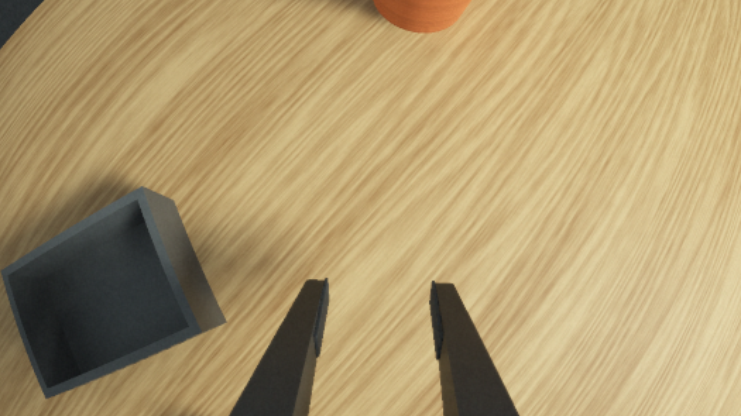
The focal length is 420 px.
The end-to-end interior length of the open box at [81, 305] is 8.5 cm.
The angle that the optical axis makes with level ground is 81 deg.
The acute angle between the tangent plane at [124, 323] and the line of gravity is 90 deg.
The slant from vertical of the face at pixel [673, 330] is 90 deg.
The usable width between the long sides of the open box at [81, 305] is 5.5 cm.
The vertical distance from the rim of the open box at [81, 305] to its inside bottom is 3.0 cm.
